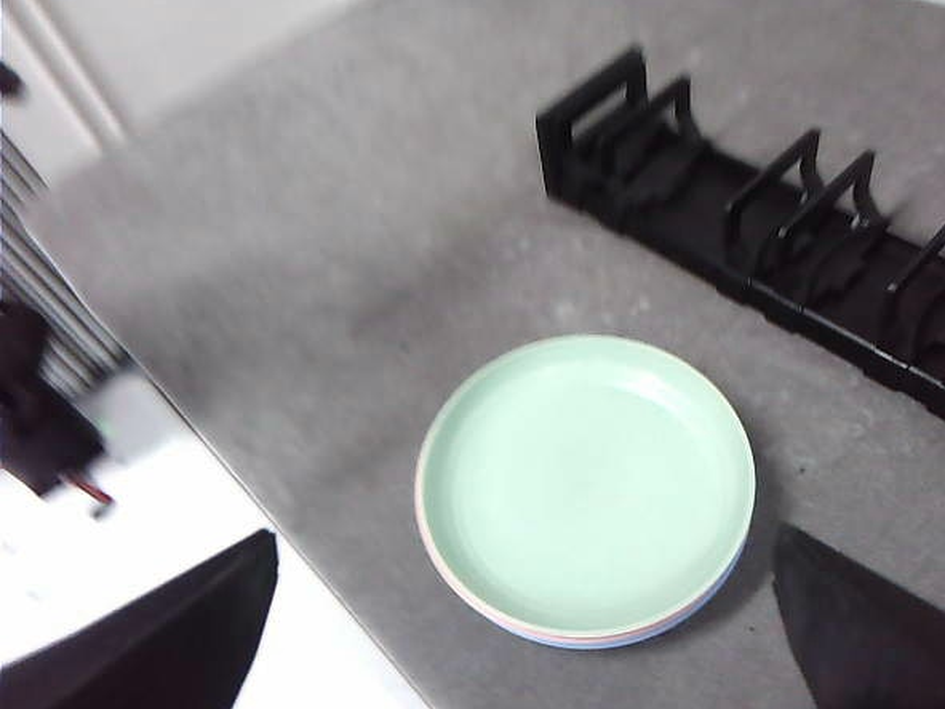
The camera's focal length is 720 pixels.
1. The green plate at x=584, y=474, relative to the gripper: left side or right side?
right
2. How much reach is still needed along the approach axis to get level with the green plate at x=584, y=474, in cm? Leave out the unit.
30.2
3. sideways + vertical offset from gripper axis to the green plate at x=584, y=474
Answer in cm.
3.8 right; 15.2 down
